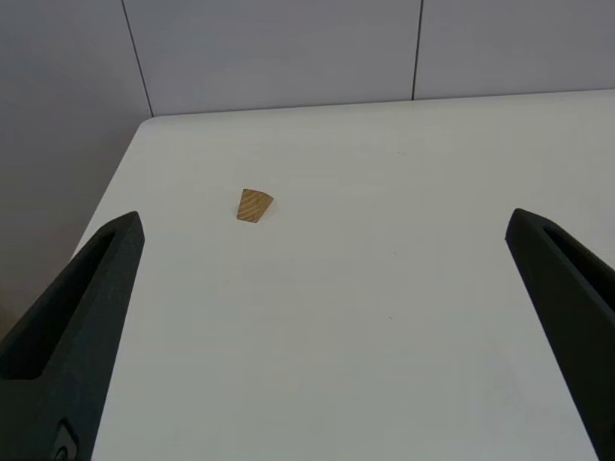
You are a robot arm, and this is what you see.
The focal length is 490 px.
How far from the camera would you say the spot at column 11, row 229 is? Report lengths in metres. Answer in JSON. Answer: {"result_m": 0.901}
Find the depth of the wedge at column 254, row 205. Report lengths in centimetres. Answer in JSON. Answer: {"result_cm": 52.5}
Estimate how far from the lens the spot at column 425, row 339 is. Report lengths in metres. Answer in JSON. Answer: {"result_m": 0.394}
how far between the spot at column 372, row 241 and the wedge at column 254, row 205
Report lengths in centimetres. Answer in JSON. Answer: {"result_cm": 13.3}
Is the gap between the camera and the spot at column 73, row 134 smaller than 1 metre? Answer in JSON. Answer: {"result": true}
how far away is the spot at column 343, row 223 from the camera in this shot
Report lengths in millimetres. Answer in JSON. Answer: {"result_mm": 516}
